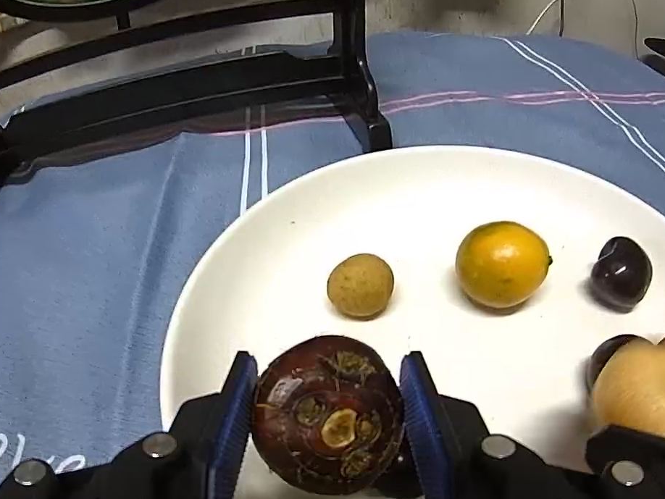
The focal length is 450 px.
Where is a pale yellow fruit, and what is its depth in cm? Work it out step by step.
Location: (361, 283)
Edges: (327, 286), (393, 286)
Apparent span = 393 - 327 = 66 px
Real span ~ 2.8 cm
Depth = focal length * real span / apparent span = 450 * 2.8 / 66 = 19.1 cm
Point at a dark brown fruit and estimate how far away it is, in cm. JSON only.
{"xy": [328, 404], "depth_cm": 10.5}
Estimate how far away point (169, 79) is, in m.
0.31
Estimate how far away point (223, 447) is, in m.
0.08
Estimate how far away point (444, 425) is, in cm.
8.6
